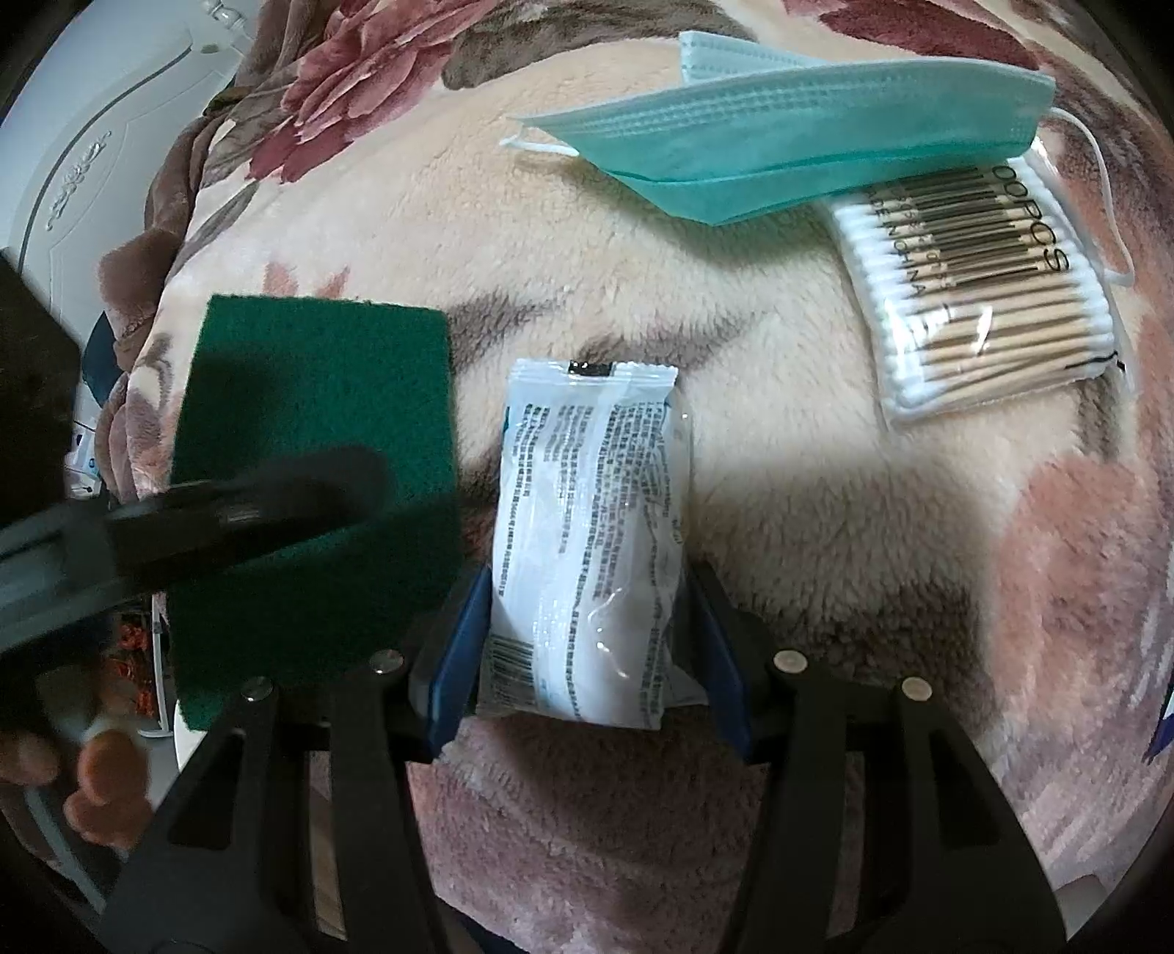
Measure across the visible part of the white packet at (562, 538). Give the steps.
Real size ≈ 4.4 cm
Edges: (494, 532), (682, 550)
Size in pixels = √((682 − 494)² + (550 − 532)²) = 189 px
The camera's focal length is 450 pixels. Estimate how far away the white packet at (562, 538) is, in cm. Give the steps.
Depth = focal length × real size ÷ size in pixels = 450 × 4.4 ÷ 189 = 10.5 cm
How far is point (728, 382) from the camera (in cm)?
10.9
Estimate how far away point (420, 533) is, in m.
0.127
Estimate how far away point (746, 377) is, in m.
0.107
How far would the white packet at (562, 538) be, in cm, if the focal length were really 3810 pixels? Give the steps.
Depth = focal length × real size ÷ size in pixels = 3810 × 4.4 ÷ 189 = 88.7 cm
